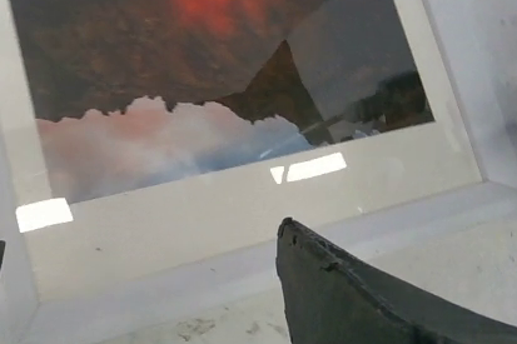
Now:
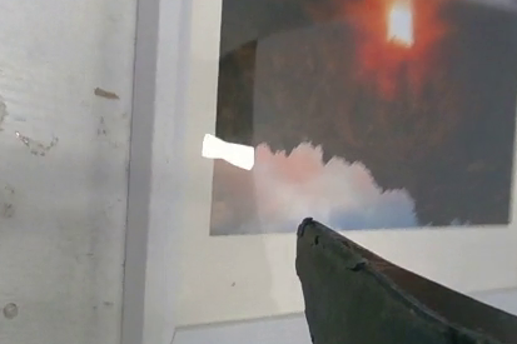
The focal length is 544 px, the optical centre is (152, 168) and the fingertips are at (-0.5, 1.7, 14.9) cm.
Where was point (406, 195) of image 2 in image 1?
[283, 120]
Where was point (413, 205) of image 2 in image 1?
[297, 127]
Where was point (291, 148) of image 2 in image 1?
[124, 106]
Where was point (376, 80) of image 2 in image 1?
[205, 21]
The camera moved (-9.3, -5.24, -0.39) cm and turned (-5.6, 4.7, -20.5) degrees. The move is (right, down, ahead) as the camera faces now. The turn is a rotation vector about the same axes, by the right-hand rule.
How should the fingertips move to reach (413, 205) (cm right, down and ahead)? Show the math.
Match in image 1: (297, 127)
Lens distortion: small
Without the rotation = (297, 127) rotated by (5.6, -4.7, 20.5) degrees = (266, 121)
Disparity in x = 266 - 413 = -147 px
Pixels from centre = 266 - 152 = 114 px
Depth = (focal length * move right - pixels from centre * move ahead) / disparity = (544 * (-9.3) - 114 * (-0.39)) / (-147) = (-5059.2 - (-44.46)) / (-147) = -5014.74 / (-147) = 34.1 cm
Right of the camera: about 16.5 cm
Down from the camera: about 2.4 cm
From the fingertips = (right, down, depth) - fingertips = (16.5, 2.4, 34.1) - (-0.5, 1.7, 14.9) = (17.0, 0.7, 19.2) cm
Between the fingers? no
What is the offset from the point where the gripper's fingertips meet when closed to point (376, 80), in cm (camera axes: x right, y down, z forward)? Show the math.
Match in image 1: (205, 21)
Lens distortion: small
Without the rotation = (205, 21) rotated by (5.6, -4.7, 20.5) degrees = (221, -14)
Disparity in x = 221 - 376 = -155 px
Pixels from centre = 221 - 152 = 69 px
Depth = (focal length * move right - pixels from centre * move ahead) / disparity = (544 * (-9.3) - 69 * (-0.39)) / (-155) = (-5059.2 - (-26.91)) / (-155) = -5032.29 / (-155) = 32.5 cm
Right of the camera = (x - centre x) * depth / focal length = (376 - 152) * 32.5 / 544 = 13.4 cm
Down from the camera = (y - centre y) * depth / focal length = (80 - 168) * 32.5 / 544 = -5.3 cm
From the fingertips = (right, down, depth) - fingertips = (13.4, -5.3, 32.5) - (-0.5, 1.7, 14.9) = (13.9, -7.0, 17.6) cm
Between the fingers? no
